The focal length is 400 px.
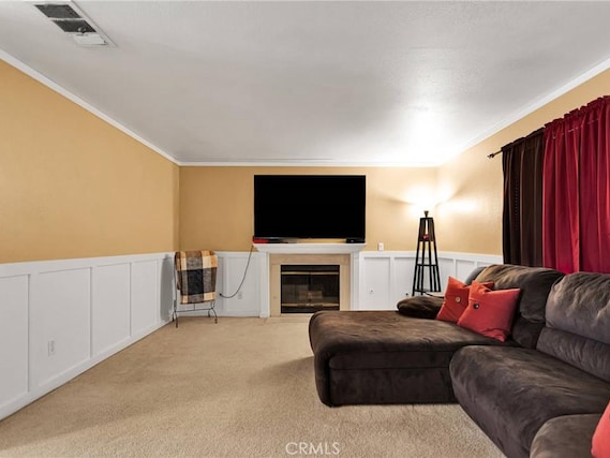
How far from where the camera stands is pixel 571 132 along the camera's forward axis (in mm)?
2903

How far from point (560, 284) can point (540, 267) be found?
82cm

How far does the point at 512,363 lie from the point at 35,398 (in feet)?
10.2

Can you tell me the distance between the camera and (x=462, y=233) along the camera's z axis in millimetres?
4921

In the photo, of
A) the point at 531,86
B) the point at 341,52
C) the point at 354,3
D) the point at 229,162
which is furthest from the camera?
the point at 229,162

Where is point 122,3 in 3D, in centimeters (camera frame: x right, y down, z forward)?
(-91, -112, 202)

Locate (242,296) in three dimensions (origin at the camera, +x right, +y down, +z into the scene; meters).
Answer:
(-0.91, 1.00, 5.94)

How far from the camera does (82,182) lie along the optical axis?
11.4 feet

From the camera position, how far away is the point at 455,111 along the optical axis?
3645 mm

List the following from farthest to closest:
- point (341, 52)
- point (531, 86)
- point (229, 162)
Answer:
point (229, 162) → point (531, 86) → point (341, 52)

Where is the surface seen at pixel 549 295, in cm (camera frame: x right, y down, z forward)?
(158, 43, 257)

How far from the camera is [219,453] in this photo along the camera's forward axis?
2112mm

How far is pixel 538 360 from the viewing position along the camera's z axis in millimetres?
2215

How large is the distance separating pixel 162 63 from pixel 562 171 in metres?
2.99

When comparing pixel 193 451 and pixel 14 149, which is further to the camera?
pixel 14 149

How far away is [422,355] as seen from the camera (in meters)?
2.64

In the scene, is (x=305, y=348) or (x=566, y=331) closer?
(x=566, y=331)

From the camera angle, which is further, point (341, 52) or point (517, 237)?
point (517, 237)

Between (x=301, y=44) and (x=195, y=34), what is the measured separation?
61 cm

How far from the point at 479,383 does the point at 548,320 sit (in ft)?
2.41

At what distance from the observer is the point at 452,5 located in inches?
79.2

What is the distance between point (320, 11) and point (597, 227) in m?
2.27

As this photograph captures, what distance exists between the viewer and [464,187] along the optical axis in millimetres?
4893
